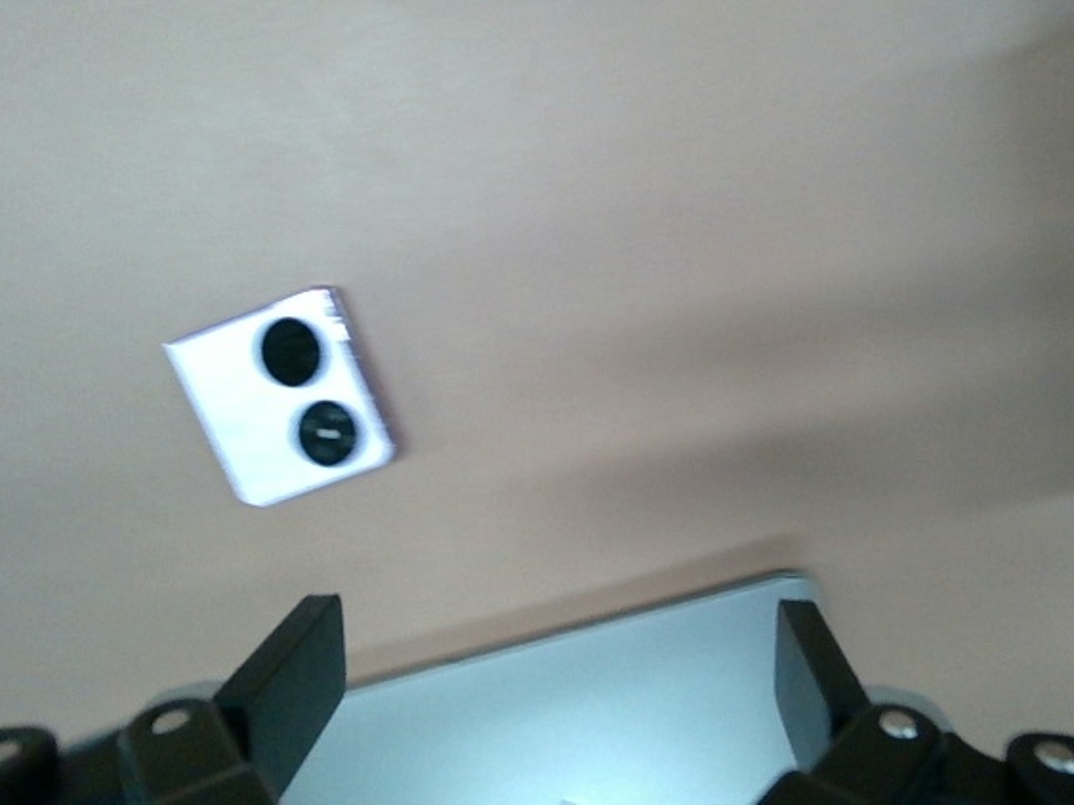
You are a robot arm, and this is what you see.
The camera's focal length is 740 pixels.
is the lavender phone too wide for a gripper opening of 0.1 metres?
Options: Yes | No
No
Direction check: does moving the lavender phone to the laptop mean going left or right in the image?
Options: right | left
right
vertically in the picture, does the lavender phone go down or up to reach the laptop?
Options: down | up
down
